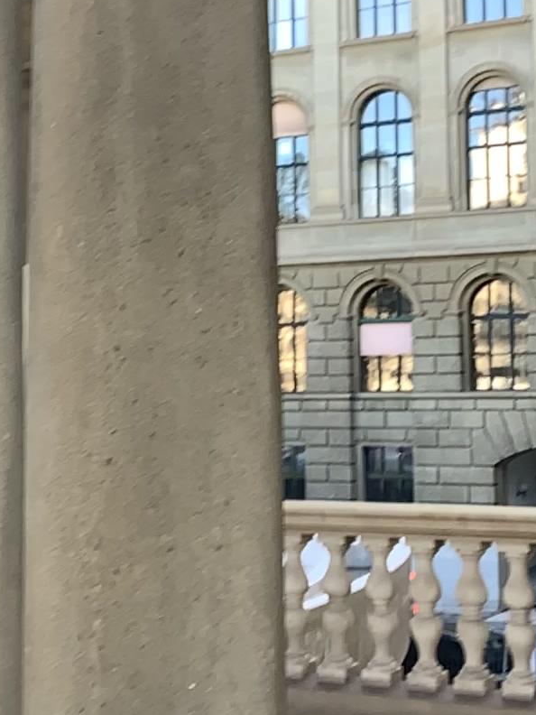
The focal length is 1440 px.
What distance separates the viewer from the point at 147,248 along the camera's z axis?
7.10 feet

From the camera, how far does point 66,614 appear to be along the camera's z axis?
2.11m

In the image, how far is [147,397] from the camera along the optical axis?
2161mm

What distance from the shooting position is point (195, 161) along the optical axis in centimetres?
220

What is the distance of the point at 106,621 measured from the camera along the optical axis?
6.99 feet
